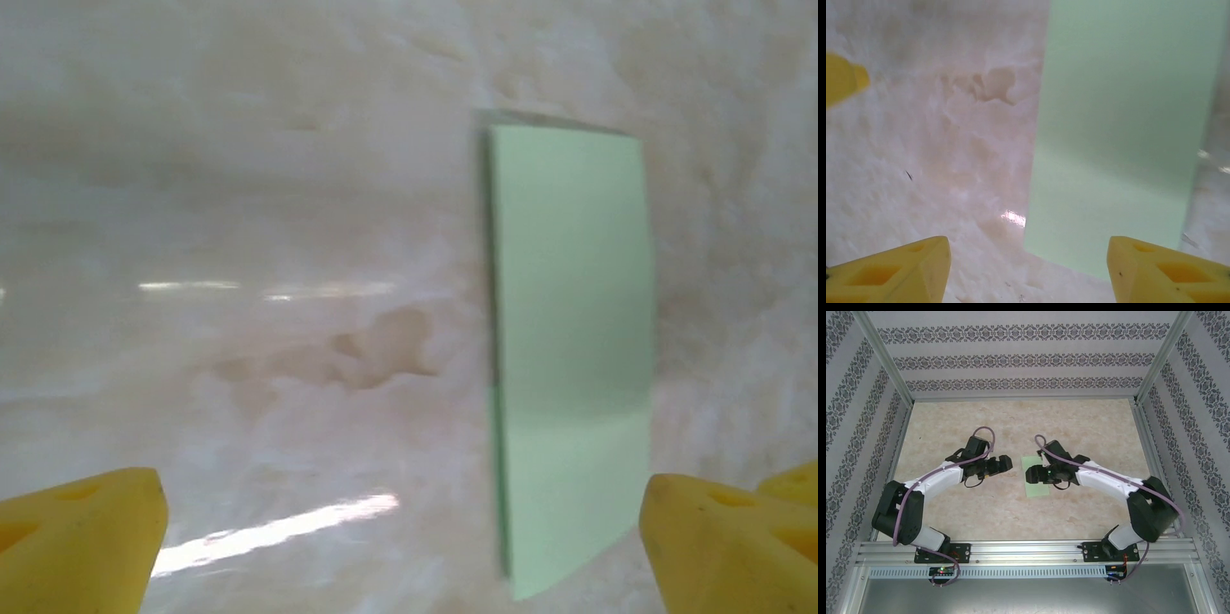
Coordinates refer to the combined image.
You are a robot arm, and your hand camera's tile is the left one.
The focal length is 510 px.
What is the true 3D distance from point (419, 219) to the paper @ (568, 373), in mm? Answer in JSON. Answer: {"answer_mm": 105}
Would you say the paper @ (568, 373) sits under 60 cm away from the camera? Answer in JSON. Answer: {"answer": true}
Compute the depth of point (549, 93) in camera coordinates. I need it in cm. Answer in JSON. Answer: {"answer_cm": 21}
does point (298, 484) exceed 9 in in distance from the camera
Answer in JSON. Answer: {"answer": false}
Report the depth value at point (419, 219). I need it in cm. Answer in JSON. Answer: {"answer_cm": 18}
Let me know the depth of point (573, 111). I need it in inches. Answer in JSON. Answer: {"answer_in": 9}
